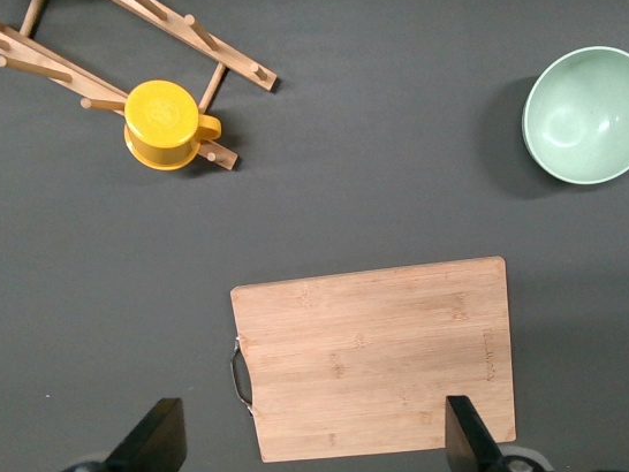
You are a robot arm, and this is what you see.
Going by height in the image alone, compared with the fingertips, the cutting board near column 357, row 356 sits higher.
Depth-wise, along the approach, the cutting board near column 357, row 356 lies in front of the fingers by 37.9 cm.
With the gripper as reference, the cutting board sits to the right.
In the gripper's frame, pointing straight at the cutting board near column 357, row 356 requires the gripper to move down.
